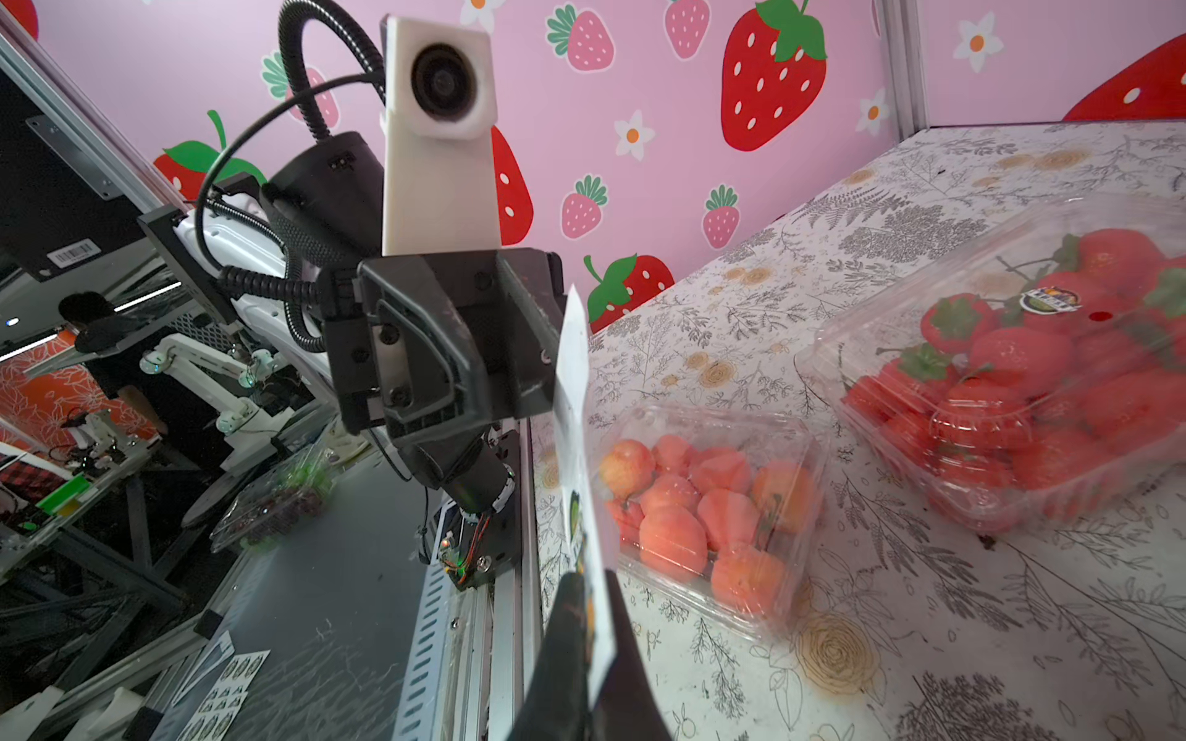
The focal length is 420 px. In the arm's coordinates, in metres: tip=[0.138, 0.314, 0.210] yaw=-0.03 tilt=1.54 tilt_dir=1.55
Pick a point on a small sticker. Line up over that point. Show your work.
Small sticker: at (1052, 299)
Going straight down, the gripper lands: below the image
Offset right in the image ≈ 0.227 m
Offset up in the image ≈ 0.151 m
Image right, in the arm's axes = (cos(yaw), sin(yaw)) = (cos(-0.03), sin(-0.03)) = (1.000, -0.030)
Image up, in the arm's axes = (-sin(yaw), cos(yaw)) = (0.030, 1.000)
Move = offset right × image right + offset up × image up = 0.227 × (1.000, -0.030) + 0.151 × (0.030, 1.000) = (0.232, 0.144) m
Target = tip + move = (0.138, 0.314) + (0.232, 0.144) = (0.370, 0.458) m
Distance to move = √(0.232² + 0.144²) = 0.273 m
Lined up already (within 0.02 m)? 0.273 ≥ 0.02, so no
